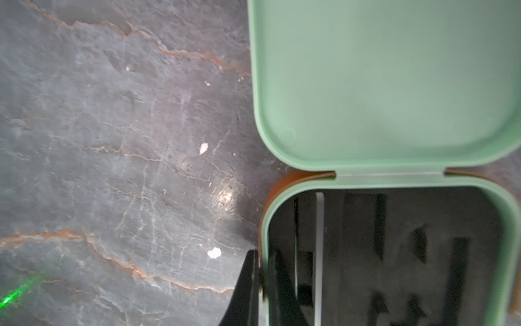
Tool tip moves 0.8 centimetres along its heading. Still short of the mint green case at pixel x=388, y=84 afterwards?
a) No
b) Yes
b
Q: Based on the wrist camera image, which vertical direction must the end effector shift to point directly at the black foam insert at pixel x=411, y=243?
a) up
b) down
a
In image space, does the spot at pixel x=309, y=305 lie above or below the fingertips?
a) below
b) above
a
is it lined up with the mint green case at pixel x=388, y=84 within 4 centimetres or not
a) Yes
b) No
b
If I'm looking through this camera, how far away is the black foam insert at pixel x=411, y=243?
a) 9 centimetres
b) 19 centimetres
a
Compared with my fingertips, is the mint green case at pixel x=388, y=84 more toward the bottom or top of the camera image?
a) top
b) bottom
a
